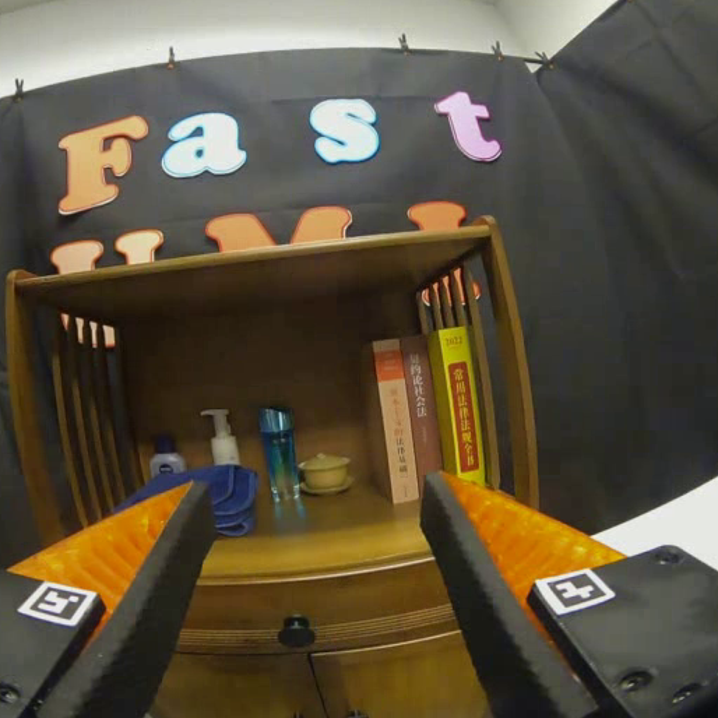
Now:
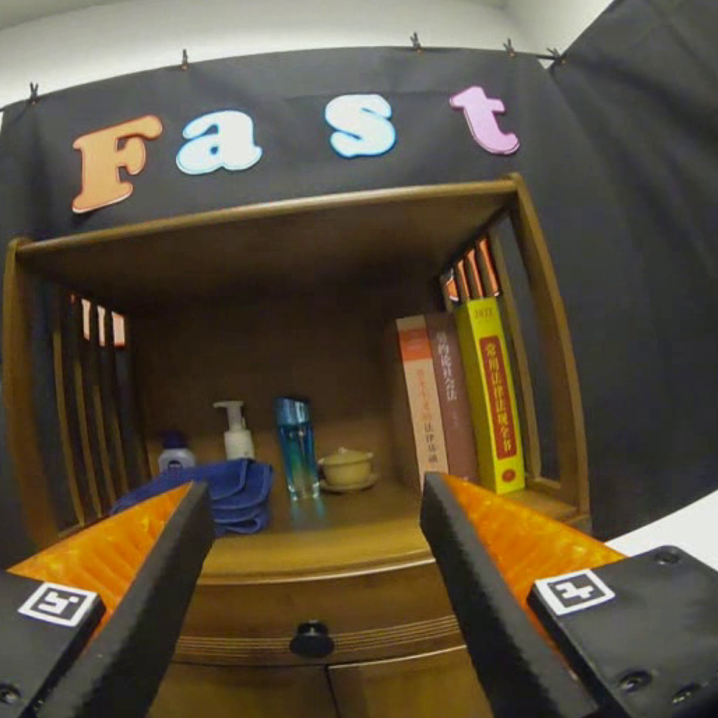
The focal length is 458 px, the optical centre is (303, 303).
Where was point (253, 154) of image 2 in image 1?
[238, 158]
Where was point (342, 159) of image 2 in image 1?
[326, 165]
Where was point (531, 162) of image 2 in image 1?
[512, 170]
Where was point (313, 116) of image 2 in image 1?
[298, 120]
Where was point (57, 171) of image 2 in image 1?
[43, 170]
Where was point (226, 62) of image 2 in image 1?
[213, 61]
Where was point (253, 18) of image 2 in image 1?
[241, 12]
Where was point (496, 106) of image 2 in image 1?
[481, 112]
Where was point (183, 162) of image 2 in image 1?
[169, 165]
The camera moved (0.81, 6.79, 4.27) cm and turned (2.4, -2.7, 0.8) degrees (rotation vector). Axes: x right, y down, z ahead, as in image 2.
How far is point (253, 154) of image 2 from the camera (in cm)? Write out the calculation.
Same point in image 1: (238, 158)
Lens distortion: too large to triangulate
Depth ≈ 129.2 cm
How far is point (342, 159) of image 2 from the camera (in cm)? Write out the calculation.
Same point in image 1: (326, 165)
Lens distortion: too large to triangulate
Depth ≈ 129.8 cm
